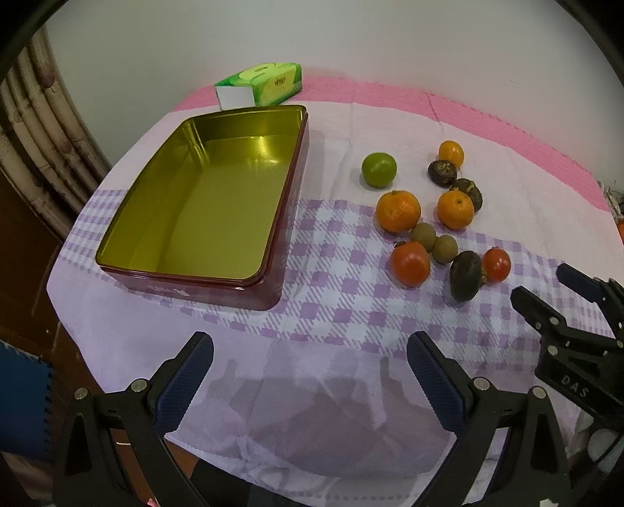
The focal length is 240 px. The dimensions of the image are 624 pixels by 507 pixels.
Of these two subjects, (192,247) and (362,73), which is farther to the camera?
(362,73)

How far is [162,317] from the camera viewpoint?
0.595 ft

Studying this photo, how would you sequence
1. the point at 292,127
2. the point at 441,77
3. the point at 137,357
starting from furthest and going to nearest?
the point at 441,77 → the point at 292,127 → the point at 137,357

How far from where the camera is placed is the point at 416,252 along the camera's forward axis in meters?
0.17

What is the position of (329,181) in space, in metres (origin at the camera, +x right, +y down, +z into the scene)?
(0.020, -0.089, 0.246)

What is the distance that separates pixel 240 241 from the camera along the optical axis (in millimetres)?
213

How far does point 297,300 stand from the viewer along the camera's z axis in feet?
0.61

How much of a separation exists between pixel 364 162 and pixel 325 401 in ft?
0.71

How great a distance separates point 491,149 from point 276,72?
0.39 m

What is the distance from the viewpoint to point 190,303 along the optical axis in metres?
0.19

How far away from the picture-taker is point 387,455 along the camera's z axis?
0.400 feet

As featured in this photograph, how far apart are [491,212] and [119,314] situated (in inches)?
16.72

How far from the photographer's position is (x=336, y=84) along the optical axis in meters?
0.40

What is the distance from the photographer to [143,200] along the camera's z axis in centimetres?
20.6

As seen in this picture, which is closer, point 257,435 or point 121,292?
point 257,435

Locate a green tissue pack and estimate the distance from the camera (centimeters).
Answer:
[259,85], 29.2 centimeters

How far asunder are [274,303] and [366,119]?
0.31 m

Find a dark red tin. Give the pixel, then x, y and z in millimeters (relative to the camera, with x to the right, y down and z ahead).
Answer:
(203, 269), at (-96, 4, 201)

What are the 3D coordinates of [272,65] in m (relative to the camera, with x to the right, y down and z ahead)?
(-0.069, -0.360, 0.321)
